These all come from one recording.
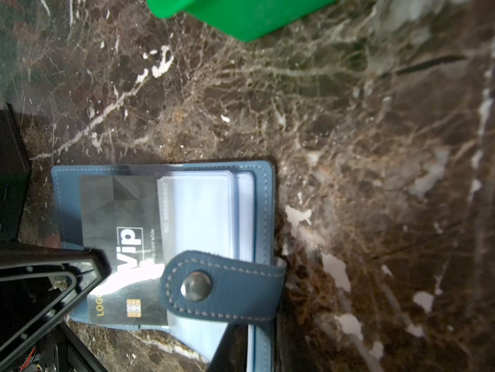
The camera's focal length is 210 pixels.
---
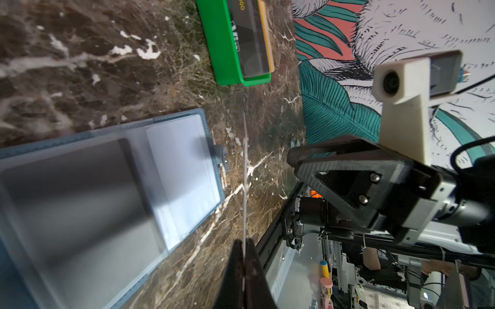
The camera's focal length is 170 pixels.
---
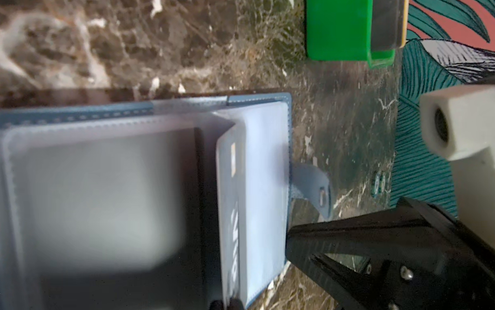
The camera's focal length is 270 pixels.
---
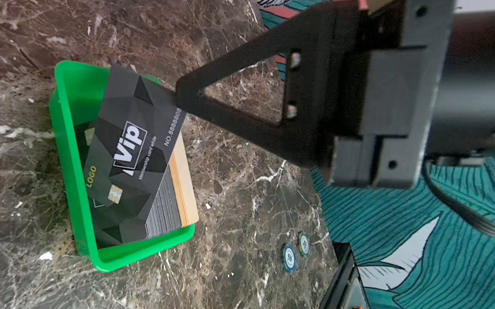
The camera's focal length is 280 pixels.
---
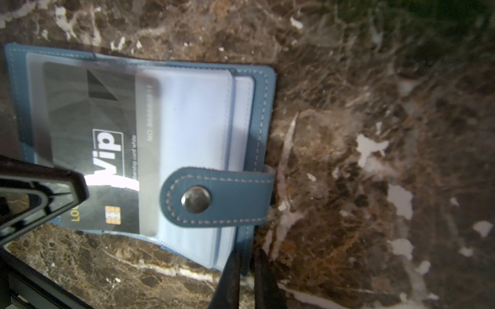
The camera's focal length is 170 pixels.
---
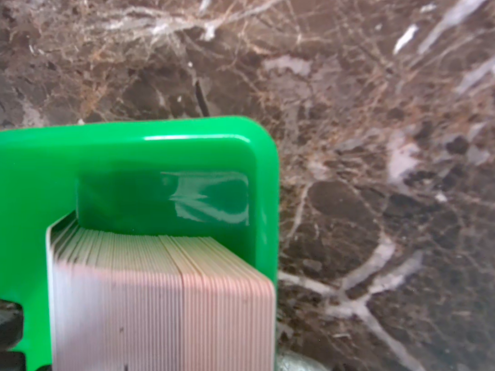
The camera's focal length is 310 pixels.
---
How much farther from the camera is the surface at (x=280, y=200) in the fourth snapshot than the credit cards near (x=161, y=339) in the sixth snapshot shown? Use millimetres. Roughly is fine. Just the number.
392
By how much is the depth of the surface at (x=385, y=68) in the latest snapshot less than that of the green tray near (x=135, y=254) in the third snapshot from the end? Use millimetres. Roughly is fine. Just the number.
68
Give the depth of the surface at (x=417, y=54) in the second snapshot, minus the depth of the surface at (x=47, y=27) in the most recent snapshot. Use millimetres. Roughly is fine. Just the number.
372
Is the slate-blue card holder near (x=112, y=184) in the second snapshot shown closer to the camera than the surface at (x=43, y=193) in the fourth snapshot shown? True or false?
True
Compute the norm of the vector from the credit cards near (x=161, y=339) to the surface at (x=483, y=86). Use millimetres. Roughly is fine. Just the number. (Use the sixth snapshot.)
114
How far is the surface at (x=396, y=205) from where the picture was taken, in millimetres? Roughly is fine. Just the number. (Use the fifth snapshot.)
74
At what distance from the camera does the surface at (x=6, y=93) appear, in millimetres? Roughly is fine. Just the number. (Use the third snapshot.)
58
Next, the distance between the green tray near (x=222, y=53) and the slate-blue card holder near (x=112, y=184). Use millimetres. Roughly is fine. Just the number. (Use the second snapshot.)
156
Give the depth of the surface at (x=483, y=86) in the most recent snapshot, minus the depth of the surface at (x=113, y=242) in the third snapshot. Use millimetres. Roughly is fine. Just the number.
33
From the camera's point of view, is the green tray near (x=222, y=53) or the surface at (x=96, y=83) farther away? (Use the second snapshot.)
green tray near (x=222, y=53)
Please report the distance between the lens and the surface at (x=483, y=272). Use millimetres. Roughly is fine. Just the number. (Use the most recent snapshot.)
108
